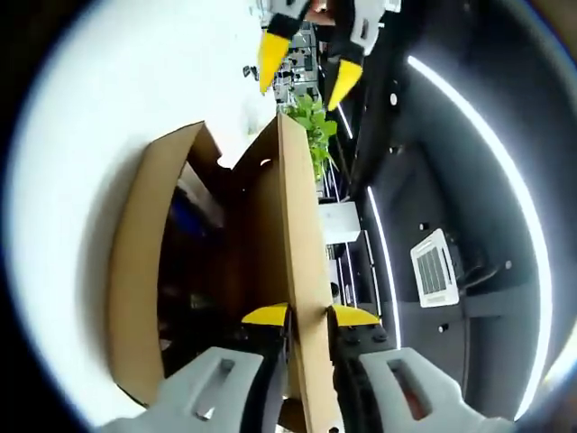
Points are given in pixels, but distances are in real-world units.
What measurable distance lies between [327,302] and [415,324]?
12.097 feet

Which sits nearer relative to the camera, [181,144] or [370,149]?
[181,144]

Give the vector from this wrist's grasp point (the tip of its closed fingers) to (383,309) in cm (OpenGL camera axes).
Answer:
(193.4, -207.4, -378.6)

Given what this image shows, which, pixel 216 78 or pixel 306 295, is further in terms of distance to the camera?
pixel 216 78

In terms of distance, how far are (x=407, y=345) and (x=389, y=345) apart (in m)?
4.111

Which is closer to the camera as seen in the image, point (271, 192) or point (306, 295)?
point (306, 295)

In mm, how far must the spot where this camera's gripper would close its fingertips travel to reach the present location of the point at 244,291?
142

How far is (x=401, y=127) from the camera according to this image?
2656mm

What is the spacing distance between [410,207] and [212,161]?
321.6 cm

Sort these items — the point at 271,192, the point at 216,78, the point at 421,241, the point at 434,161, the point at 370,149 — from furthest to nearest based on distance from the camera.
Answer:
the point at 370,149, the point at 421,241, the point at 434,161, the point at 216,78, the point at 271,192

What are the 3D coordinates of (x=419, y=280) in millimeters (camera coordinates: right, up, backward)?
(1798, -904, -2419)

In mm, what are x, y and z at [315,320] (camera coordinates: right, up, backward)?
(8, -64, -110)

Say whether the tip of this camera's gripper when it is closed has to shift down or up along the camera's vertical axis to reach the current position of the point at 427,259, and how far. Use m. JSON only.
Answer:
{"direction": "down", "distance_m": 0.487}

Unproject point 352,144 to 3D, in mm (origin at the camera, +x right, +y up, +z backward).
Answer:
(1310, 1990, -4544)

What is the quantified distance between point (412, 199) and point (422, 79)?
1971 millimetres

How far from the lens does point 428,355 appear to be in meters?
2.031

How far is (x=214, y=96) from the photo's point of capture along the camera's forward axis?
366mm

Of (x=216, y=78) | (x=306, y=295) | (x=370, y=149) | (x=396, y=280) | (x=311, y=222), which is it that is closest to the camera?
(x=306, y=295)

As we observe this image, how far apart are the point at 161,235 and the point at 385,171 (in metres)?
3.920

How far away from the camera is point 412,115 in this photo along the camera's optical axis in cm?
228.2

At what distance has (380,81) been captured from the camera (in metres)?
2.820

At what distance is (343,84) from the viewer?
4.89 inches

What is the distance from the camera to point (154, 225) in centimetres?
11.5

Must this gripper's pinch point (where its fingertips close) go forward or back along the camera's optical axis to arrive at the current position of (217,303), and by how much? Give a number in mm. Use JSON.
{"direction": "forward", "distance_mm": 84}

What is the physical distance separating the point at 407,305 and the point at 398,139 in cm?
306.5

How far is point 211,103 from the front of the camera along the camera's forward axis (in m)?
0.354

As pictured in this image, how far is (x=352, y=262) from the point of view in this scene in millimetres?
5498
